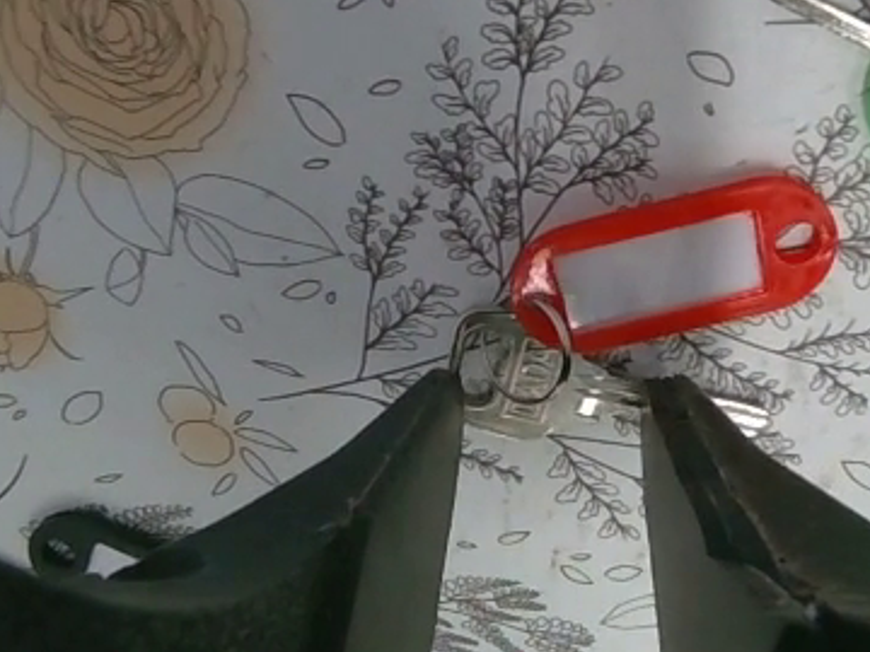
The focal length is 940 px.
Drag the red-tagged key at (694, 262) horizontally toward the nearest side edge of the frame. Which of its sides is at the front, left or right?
Right
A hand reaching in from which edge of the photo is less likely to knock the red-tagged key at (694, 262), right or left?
Left
